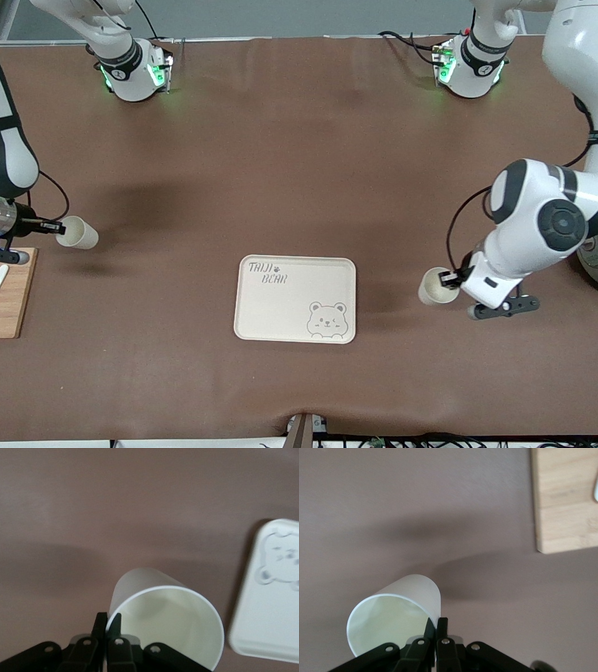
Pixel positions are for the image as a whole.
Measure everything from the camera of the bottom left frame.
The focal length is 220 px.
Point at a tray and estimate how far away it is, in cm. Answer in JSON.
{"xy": [269, 593], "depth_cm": 34.6}
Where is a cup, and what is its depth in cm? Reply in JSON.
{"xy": [168, 615], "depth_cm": 21.3}
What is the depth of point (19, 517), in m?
0.306
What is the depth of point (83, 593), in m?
0.328
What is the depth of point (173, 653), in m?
0.109
